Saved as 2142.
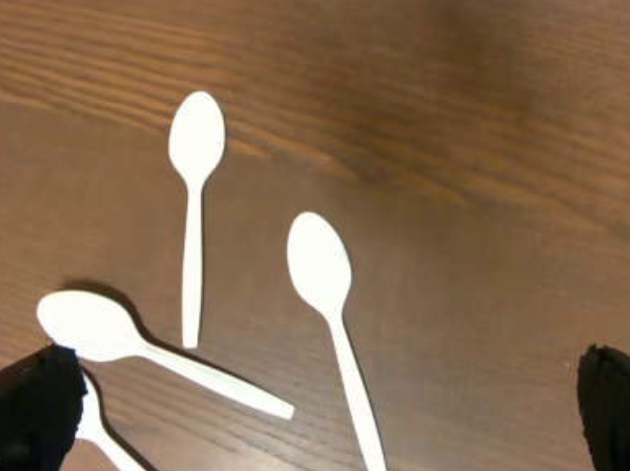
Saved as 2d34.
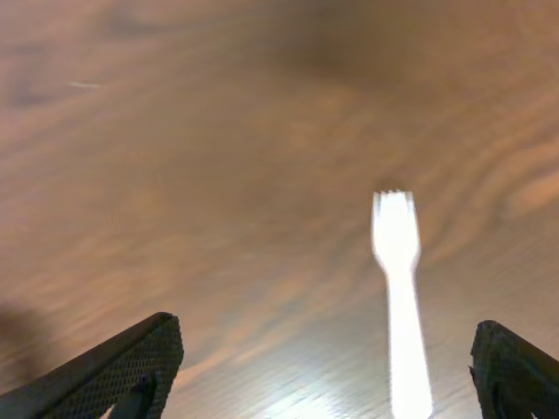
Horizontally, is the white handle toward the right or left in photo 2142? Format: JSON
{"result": "left"}
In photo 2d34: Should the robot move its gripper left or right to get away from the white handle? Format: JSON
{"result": "left"}
